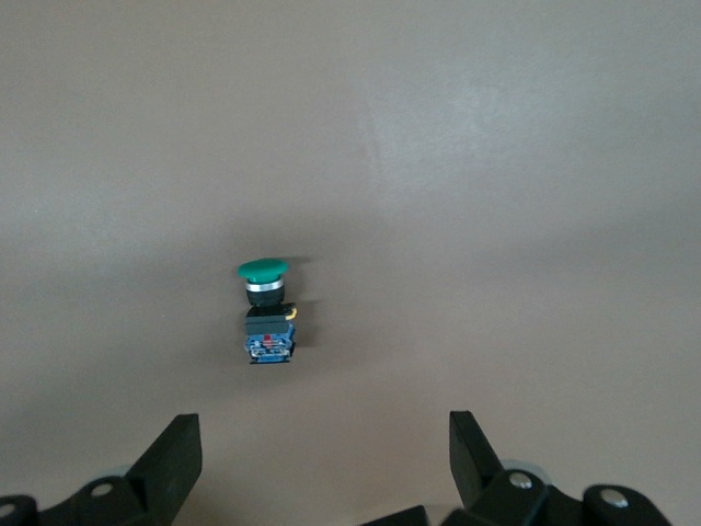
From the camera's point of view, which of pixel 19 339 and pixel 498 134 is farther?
pixel 19 339

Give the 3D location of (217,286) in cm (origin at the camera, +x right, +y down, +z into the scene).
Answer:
(-11.1, 1.8, 34.7)

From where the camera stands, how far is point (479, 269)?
343 millimetres

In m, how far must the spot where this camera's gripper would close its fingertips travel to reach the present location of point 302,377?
0.204

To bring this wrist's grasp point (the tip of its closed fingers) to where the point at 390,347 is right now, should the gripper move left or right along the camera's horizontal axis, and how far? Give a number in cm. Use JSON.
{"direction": "right", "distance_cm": 4.2}

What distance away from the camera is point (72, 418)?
0.369m

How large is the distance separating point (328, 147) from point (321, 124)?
18mm

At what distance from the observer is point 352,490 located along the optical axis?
0.381 meters

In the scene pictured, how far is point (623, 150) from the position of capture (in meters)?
0.325

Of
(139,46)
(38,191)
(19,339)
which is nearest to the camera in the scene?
(139,46)

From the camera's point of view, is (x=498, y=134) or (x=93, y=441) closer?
(x=498, y=134)

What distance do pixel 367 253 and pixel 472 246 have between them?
8.4cm

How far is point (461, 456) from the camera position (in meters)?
0.131

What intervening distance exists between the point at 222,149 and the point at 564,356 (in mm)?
327

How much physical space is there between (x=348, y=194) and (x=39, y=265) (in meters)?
0.260

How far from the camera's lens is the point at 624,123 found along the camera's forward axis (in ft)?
1.052

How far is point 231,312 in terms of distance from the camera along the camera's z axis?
351mm

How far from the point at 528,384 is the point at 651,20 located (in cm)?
29.4

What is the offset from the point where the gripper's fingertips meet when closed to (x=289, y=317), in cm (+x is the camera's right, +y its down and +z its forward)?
(-3.7, -2.0, 16.0)

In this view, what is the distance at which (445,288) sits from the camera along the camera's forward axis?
34.6 cm

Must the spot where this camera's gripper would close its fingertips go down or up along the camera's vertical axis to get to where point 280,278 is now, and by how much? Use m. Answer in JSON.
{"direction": "up", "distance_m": 0.049}

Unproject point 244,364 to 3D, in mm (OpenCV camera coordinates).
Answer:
(-92, 85, 360)

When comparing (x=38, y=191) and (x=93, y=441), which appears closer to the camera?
(x=38, y=191)

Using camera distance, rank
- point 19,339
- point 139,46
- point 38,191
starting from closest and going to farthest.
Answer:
point 139,46 < point 38,191 < point 19,339

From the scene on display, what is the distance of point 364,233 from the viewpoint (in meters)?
0.338

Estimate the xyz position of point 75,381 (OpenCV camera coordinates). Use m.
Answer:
(-0.240, 0.101, 0.363)

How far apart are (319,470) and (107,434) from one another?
0.190 metres
